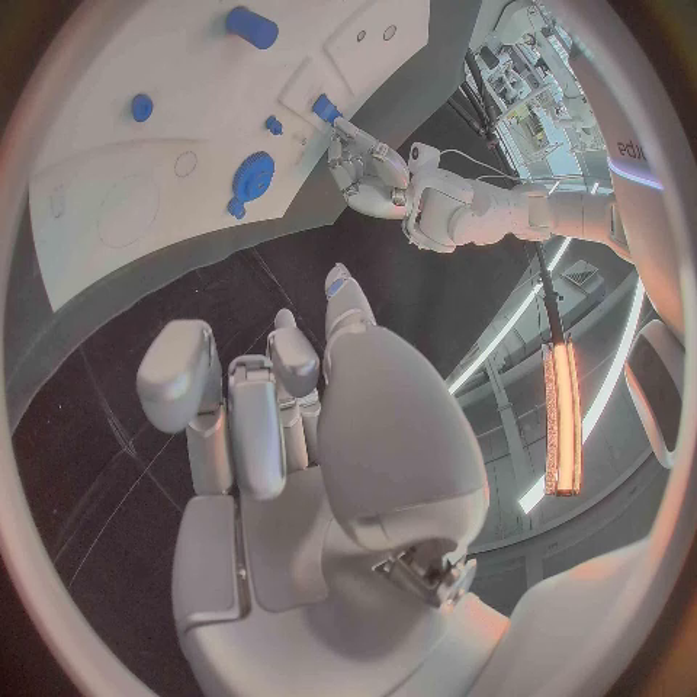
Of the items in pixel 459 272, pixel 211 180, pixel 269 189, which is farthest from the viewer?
pixel 459 272

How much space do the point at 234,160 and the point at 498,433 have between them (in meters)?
3.40

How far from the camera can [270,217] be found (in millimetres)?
344

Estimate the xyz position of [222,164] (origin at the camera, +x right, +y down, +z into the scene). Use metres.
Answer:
(-0.131, -0.161, 0.155)

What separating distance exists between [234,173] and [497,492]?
343.0cm

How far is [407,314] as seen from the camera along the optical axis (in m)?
1.11

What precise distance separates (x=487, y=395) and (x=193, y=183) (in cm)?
347.5

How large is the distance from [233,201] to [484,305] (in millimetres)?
1463

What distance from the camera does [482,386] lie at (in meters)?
2.51

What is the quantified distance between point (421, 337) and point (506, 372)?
2.60 meters

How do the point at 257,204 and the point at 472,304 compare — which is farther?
the point at 472,304

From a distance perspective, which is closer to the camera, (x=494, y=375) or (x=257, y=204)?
(x=257, y=204)

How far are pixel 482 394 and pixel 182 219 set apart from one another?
3.45 meters

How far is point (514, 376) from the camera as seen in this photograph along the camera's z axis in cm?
236.4

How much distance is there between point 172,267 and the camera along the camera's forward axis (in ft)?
0.66

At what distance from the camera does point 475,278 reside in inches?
42.11

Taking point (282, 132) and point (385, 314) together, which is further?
point (385, 314)

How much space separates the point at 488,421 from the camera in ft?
7.67

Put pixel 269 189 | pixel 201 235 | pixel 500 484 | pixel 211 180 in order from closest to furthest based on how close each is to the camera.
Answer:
1. pixel 211 180
2. pixel 201 235
3. pixel 269 189
4. pixel 500 484

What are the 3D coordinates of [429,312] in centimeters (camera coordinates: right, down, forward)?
(52.6, -17.1, 112.0)

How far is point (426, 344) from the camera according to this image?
1182 millimetres

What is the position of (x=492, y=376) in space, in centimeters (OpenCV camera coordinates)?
(218.7, 33.5, 235.1)

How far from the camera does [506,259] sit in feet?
3.40
